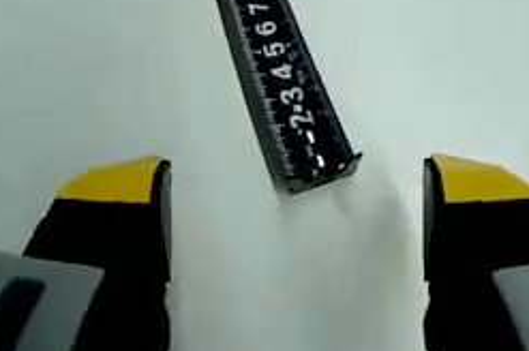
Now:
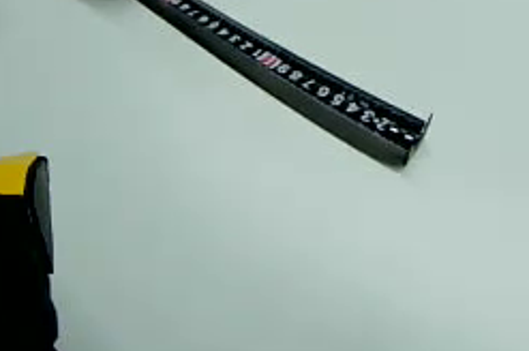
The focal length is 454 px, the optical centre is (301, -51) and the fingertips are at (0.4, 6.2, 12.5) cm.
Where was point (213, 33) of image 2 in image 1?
out of view
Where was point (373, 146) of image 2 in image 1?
[268, 145]
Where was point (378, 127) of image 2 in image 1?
[291, 120]
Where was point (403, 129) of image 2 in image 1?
[320, 145]
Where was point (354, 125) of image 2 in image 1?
[262, 100]
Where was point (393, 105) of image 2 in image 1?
[330, 103]
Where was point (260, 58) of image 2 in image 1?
out of view
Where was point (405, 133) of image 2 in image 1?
[318, 153]
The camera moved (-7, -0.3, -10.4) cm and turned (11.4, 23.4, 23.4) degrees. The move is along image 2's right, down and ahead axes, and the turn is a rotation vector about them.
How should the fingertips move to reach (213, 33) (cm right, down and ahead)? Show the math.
Match in image 1: out of view, so can't triangulate
Depth by eye ≈ 28.9 cm
Right of the camera ≈ -5.7 cm
Down from the camera ≈ 5.5 cm
From the fingertips = (right, down, depth) - fingertips = (-5.7, 5.5, 28.9) - (0.4, 6.2, 12.5) = (-6.1, -0.7, 16.4) cm
If I closed now, would that point be between the fingertips? no
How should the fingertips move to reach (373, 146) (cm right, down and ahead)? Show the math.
Match in image 1: (268, 145)
Lens distortion: large, but it mostly cancels out here
With the camera's turn undone = (268, 145) rotated by (-11.4, -23.4, -23.4) degrees = (178, 325)
Shift in x = 178 - 373 = -195 px
Pixels from centre = 178 - 301 = -123 px
Depth = (focal length × move right - pixels from centre × move ahead) / shift = (454 × (-7) - (-123) × (-10.4)) / (-195) = (-3178 - 1279.2) / (-195) = -4457.2 / (-195) = 22.9 cm
Right of the camera ≈ 4.0 cm
Down from the camera ≈ 10.8 cm
From the fingertips = (right, down, depth) - fingertips = (4.0, 10.8, 22.9) - (0.4, 6.2, 12.5) = (3.6, 4.6, 10.4) cm
If I closed now, would that point be between the fingertips? no
